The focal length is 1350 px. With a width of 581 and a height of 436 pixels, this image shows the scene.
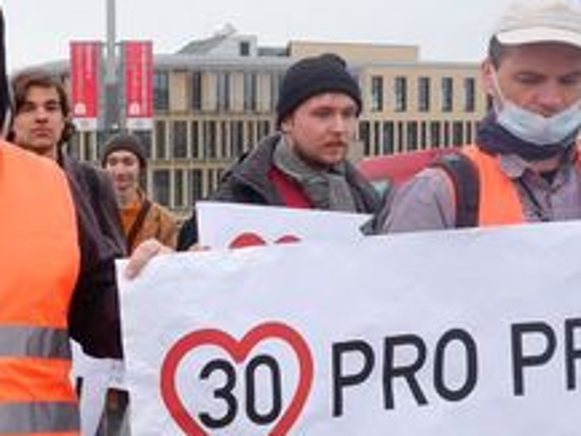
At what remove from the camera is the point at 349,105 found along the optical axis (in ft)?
14.2

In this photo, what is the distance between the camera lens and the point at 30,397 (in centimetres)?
243

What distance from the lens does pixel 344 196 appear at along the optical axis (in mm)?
4429

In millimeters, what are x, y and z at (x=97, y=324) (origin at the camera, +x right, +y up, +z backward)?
(-413, -229, -2873)

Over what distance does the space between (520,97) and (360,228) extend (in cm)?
100

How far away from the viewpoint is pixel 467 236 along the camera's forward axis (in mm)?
3186

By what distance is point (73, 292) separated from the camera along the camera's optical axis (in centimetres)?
272

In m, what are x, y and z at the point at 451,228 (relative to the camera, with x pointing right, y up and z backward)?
(0.37, -0.03, -3.20)

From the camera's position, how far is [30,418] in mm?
2422

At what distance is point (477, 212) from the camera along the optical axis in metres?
3.24

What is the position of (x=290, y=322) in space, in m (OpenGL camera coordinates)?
(0.00, -0.24, -3.12)

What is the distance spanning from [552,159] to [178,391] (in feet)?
3.42

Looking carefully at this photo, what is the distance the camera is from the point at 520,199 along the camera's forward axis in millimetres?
3300

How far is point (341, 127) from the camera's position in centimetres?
429
